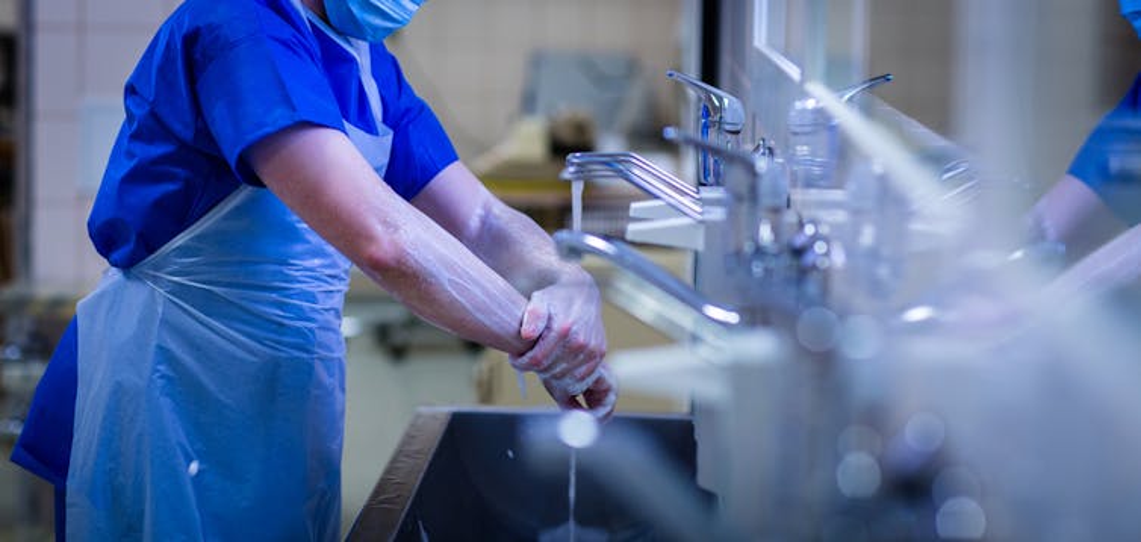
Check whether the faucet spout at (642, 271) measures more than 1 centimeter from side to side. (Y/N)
Y
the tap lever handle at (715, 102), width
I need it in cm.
3.2 centimeters
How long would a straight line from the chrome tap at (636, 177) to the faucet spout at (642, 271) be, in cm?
37.0 centimeters
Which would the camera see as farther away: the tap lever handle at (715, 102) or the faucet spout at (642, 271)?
the tap lever handle
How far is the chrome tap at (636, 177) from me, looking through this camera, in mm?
1920 millimeters
